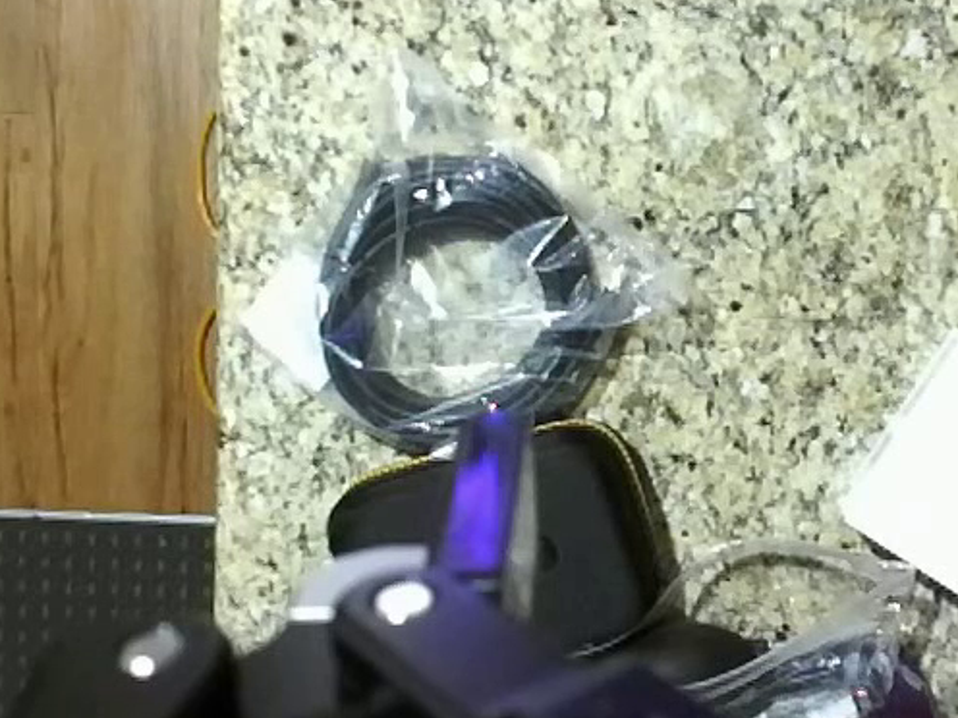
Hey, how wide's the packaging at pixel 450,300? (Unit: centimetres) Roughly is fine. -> Close to 14cm.
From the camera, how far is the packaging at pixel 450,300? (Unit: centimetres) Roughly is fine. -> It's about 66cm away.
